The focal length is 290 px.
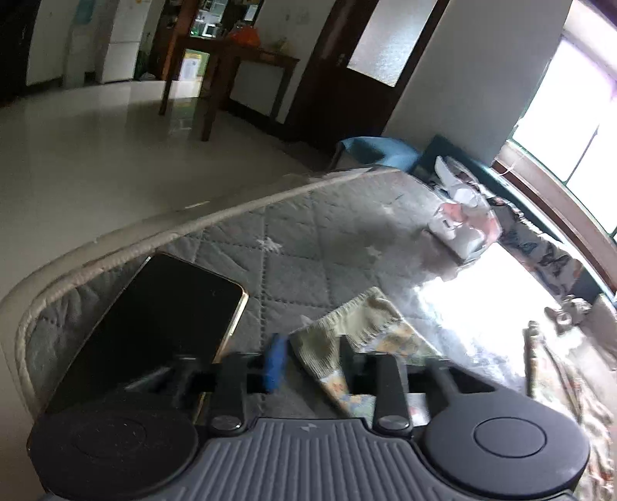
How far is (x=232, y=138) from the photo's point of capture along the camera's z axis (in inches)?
82.38

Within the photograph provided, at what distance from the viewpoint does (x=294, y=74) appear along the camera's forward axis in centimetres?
203.6

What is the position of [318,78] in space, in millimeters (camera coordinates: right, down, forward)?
(71, -1649, 2060)

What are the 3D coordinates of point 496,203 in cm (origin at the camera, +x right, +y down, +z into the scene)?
(110.6, -39.8, 140.3)

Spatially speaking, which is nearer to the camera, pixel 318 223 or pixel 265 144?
pixel 318 223

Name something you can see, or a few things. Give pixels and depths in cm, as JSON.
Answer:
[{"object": "black phone", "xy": [154, 328], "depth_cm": 14.0}]

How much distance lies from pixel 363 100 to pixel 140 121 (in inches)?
73.65

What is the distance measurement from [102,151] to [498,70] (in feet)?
8.690

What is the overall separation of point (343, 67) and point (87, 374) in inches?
103.16

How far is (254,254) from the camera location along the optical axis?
230 millimetres

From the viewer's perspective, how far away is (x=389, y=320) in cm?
21.9

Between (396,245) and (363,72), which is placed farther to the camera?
(363,72)

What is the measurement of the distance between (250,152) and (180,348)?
83.10 inches

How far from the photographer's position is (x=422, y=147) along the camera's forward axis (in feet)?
5.676

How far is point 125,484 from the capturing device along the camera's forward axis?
0.113 feet

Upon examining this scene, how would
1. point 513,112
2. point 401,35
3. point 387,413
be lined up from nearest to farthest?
1. point 387,413
2. point 513,112
3. point 401,35

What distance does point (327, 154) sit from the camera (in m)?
2.326

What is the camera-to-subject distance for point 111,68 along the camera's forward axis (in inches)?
89.70
